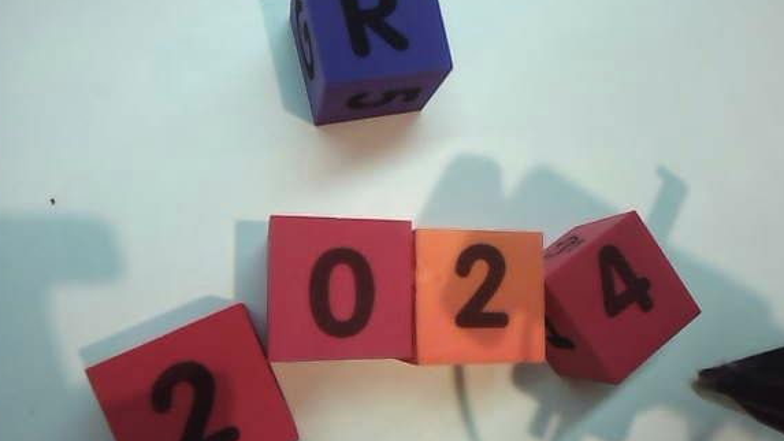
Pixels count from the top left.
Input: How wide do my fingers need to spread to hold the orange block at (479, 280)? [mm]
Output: I'd put it at 49 mm.
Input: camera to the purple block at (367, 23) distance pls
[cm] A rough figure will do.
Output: Maybe 23 cm.
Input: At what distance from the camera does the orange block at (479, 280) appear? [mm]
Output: Estimated at 231 mm.
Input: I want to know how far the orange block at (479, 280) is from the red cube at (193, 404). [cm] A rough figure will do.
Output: Somewhere around 11 cm.
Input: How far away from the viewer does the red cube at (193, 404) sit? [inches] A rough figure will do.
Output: About 8 in.
